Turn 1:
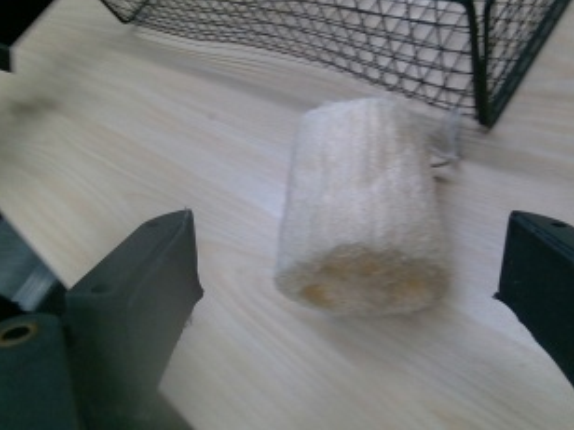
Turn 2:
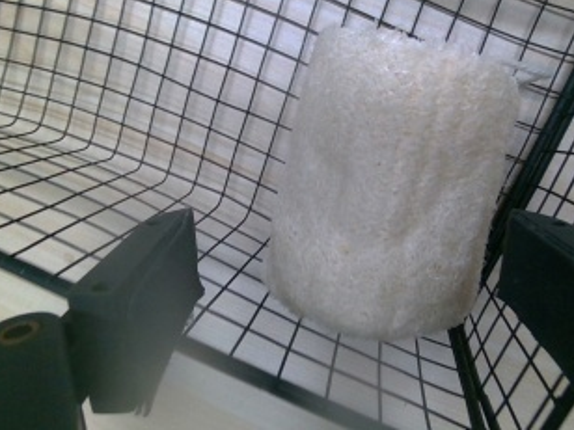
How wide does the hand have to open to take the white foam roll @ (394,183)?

about 5.5cm

